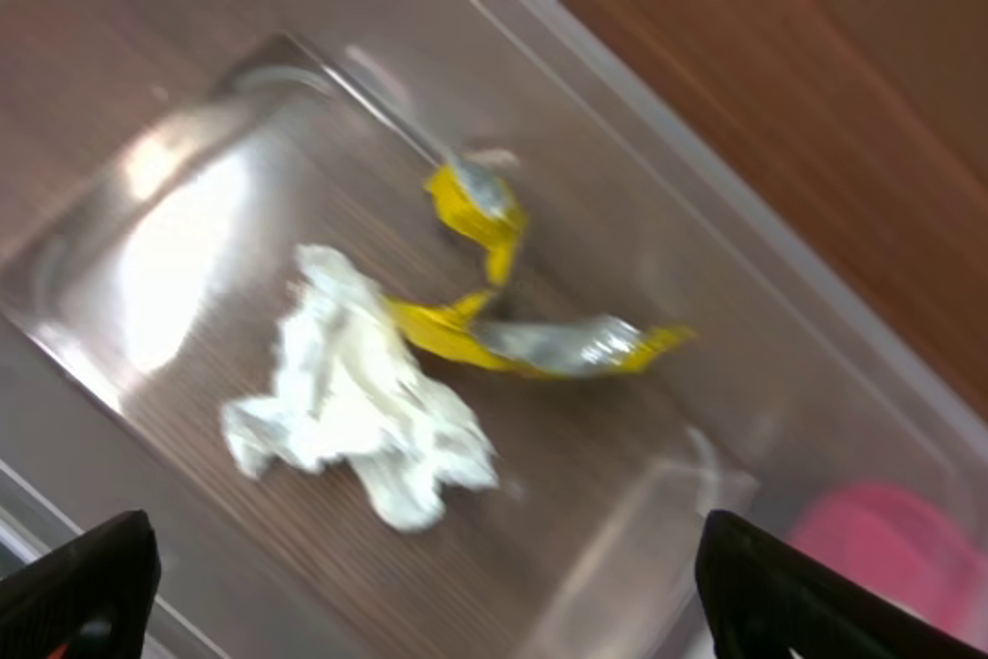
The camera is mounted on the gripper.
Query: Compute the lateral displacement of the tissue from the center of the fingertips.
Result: left by 25mm
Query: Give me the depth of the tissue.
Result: 195mm
